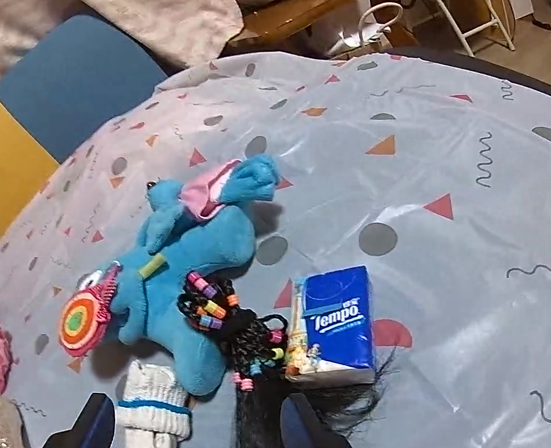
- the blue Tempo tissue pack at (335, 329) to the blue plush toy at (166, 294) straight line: 5.5 inches
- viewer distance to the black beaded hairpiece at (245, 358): 8.1 inches
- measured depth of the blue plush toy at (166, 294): 10.5 inches
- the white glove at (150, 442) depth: 7.2 inches
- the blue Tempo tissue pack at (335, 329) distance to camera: 7.8 inches
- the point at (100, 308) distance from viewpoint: 9.8 inches
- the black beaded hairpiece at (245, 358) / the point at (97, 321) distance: 5.0 inches
